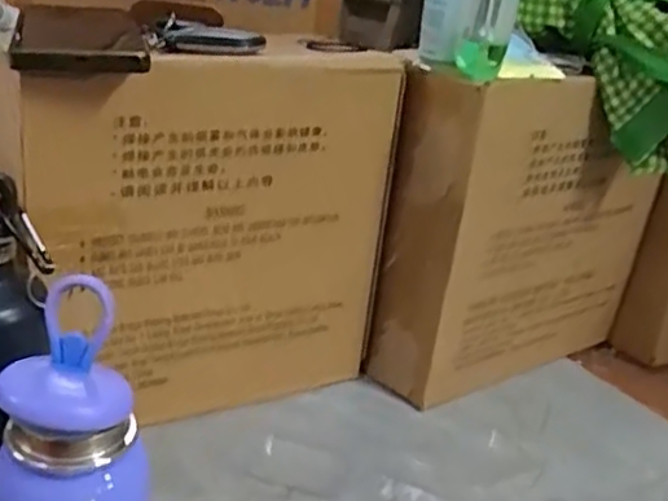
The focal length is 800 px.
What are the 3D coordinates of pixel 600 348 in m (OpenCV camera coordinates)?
(0.276, 0.102, 0.841)

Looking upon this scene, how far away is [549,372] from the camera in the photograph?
0.770 m

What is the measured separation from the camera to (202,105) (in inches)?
20.57

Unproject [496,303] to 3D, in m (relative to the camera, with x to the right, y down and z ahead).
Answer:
(0.137, 0.045, 0.683)

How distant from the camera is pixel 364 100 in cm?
58.3

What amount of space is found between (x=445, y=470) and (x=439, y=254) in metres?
0.165

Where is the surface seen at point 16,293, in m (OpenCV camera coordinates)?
(-0.169, 0.023, 0.417)

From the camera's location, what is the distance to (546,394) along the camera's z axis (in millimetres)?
733

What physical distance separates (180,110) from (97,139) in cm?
5.7

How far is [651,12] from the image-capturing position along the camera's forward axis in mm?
626

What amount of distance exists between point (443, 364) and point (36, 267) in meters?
0.358

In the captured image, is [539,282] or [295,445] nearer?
[295,445]

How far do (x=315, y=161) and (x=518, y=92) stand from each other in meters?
0.155

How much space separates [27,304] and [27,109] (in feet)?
0.397

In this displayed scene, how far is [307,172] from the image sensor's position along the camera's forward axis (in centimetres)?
59.4

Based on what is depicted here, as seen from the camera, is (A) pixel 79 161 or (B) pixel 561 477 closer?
(A) pixel 79 161

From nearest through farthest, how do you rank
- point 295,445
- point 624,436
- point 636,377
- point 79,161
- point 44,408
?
1. point 44,408
2. point 79,161
3. point 295,445
4. point 624,436
5. point 636,377

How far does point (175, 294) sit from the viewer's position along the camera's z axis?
1.886ft

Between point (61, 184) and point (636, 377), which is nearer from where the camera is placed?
point (61, 184)

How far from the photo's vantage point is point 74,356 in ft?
1.171

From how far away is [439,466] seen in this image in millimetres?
605

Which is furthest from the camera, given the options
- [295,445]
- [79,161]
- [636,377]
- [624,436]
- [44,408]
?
[636,377]

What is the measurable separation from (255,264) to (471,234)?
16.9 cm
